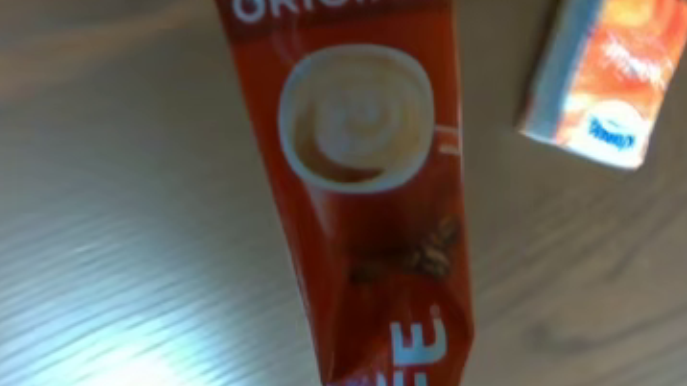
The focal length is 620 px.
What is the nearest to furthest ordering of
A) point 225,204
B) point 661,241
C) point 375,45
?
point 375,45
point 225,204
point 661,241

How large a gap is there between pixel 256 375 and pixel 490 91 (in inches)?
6.33

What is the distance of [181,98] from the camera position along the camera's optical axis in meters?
0.236

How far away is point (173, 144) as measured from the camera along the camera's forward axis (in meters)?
0.239

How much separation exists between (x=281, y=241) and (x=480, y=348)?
12.0cm

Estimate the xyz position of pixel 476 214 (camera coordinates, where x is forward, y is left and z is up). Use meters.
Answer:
(0.285, -0.062, -0.010)

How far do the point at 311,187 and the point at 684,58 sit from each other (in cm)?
29.1

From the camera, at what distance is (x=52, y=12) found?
21.9 centimetres

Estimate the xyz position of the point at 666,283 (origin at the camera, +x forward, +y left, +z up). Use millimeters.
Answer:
(334, -183, -51)

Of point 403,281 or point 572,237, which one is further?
point 572,237

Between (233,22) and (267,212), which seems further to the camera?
(267,212)

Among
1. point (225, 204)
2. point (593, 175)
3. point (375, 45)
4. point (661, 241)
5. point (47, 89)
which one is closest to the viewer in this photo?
point (375, 45)

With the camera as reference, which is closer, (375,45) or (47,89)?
(375,45)

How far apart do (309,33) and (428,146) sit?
0.72 inches

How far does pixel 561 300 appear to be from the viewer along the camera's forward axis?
0.313 m

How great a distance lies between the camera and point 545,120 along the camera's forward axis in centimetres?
26.4

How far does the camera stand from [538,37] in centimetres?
27.3

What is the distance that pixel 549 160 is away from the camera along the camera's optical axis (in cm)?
29.0

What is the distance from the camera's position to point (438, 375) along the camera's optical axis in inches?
2.86

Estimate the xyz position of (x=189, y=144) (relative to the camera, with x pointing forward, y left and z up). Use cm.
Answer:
(24.1, 5.7, 1.7)

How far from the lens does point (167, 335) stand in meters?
0.255

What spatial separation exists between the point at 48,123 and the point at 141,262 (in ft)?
0.193

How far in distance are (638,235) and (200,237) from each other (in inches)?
8.78
